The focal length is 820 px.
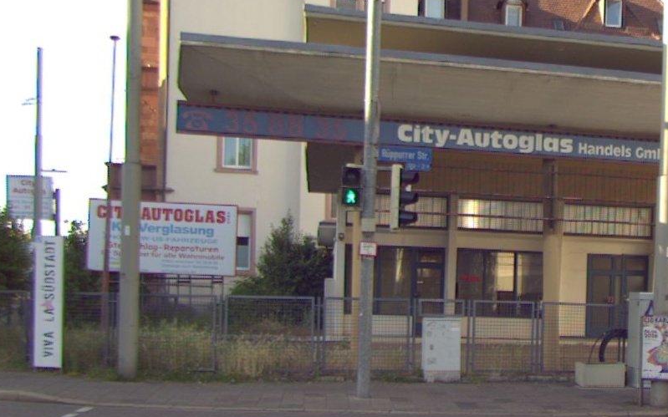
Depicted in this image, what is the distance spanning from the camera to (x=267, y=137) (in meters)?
33.3

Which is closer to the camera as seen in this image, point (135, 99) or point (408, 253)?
point (135, 99)

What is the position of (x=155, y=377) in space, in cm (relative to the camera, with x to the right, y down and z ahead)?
(-247, 233, 1221)

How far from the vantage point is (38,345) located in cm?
1405

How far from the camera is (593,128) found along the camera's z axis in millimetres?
14258

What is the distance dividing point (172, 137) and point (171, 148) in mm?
401

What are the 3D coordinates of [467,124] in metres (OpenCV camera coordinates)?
(2.31, -1.40, 14.21)

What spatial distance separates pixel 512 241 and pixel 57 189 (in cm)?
1421

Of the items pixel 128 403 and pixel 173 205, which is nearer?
pixel 128 403

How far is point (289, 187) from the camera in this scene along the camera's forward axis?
33204mm

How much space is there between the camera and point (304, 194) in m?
32.7

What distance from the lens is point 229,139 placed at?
33778 mm

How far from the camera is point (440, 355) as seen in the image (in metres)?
13.2

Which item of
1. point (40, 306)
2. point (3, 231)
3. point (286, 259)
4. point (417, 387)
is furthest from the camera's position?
point (286, 259)

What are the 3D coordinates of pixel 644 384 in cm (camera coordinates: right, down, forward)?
(474, 257, 1190)

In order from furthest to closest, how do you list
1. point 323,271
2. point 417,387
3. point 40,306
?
point 323,271 → point 40,306 → point 417,387

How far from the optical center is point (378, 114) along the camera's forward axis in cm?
1418

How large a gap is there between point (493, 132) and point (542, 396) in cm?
499

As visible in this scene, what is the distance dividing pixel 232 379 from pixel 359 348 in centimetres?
189

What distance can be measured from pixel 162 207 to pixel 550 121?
47.6 ft

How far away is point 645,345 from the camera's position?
36.2 feet

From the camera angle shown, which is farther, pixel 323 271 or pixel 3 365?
pixel 323 271

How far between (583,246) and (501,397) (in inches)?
616
